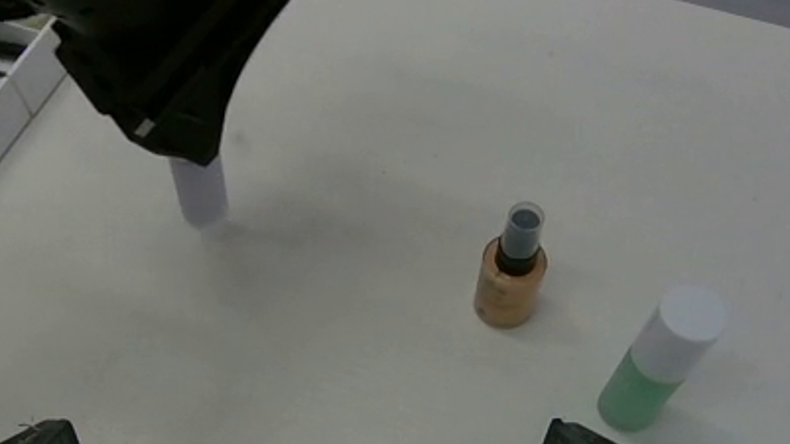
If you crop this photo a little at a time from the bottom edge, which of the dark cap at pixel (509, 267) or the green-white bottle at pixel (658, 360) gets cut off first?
the green-white bottle

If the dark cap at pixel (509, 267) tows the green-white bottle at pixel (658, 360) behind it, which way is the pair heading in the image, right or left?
left

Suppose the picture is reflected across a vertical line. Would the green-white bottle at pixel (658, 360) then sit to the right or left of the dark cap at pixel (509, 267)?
left

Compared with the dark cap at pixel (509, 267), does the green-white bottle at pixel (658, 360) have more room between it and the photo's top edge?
yes

